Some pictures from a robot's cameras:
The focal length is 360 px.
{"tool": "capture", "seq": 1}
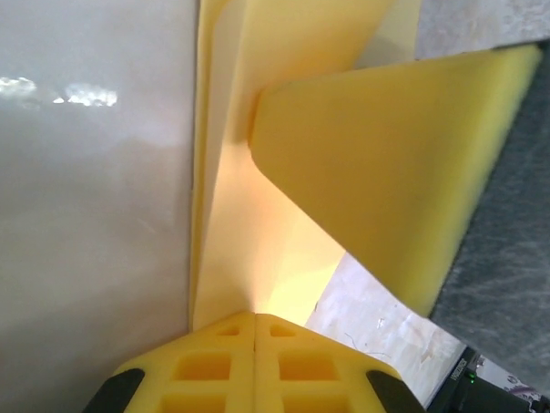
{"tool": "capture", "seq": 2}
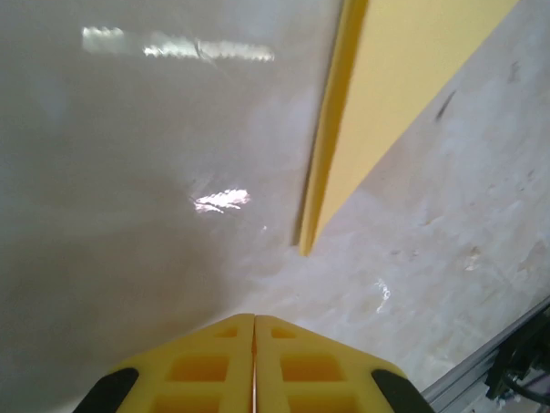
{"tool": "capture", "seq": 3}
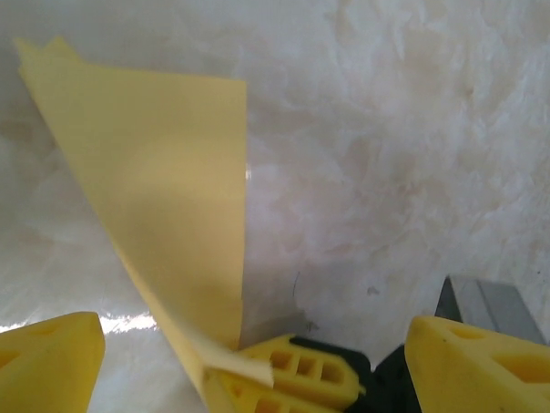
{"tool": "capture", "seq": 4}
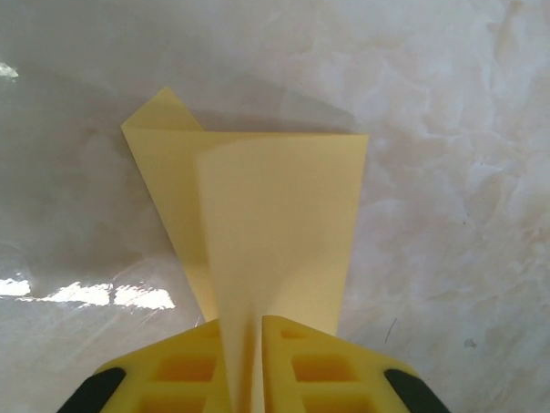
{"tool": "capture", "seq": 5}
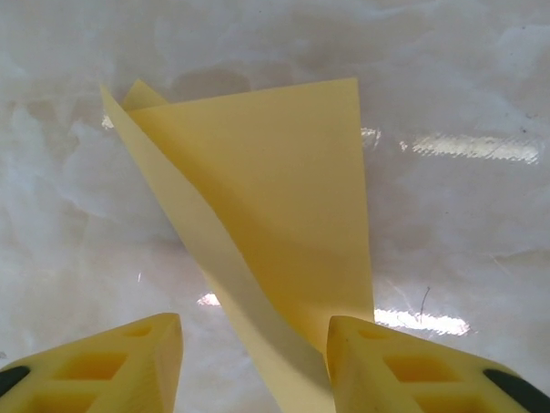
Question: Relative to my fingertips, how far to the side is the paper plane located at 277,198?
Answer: 0.7 cm to the right.

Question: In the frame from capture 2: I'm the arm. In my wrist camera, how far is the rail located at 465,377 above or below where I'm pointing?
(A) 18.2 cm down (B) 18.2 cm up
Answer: A

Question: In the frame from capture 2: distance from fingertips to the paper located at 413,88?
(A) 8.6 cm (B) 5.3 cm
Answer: A

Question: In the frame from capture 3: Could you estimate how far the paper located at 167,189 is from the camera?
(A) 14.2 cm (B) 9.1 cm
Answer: A

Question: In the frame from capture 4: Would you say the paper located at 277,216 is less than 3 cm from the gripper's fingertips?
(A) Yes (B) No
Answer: B

